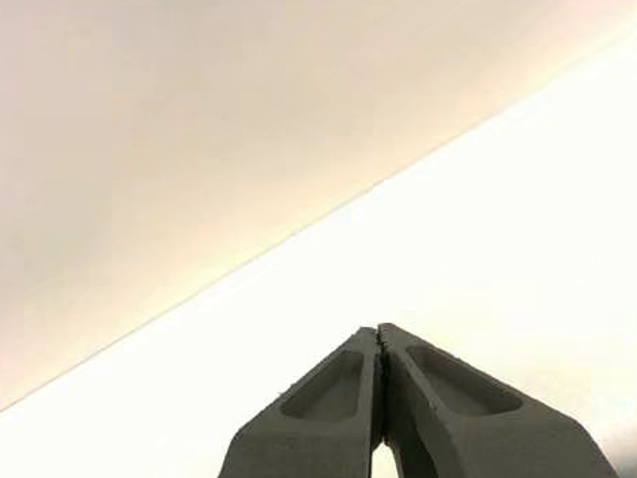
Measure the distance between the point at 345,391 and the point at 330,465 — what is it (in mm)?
25

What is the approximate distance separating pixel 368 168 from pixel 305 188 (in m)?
0.045

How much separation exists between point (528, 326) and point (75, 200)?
0.856 ft

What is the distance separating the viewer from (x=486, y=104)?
0.384 meters

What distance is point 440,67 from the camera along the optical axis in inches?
12.59

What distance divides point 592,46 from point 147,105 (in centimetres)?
31.7

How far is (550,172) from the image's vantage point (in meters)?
0.389

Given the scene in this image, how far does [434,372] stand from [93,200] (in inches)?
7.84

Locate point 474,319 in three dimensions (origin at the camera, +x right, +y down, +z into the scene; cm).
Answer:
(9.6, 5.0, 35.9)

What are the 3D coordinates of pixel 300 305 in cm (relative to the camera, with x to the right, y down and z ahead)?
(-1.1, 4.2, 37.4)

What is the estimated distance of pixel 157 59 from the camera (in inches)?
8.61

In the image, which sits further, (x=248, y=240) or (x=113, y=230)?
(x=248, y=240)

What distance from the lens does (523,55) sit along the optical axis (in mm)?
358

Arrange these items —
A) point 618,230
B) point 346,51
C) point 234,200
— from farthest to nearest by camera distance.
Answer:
point 618,230 → point 234,200 → point 346,51

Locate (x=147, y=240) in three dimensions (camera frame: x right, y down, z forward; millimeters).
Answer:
(-87, 1, 306)

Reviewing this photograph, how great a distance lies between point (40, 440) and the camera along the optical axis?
36.0 cm

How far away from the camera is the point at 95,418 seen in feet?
1.186

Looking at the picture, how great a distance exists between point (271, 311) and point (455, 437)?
298 millimetres

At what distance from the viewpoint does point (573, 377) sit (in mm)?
340

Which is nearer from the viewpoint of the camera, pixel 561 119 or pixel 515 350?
pixel 515 350

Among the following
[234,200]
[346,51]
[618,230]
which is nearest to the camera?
[346,51]

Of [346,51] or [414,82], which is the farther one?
[414,82]

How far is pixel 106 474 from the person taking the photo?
348 millimetres
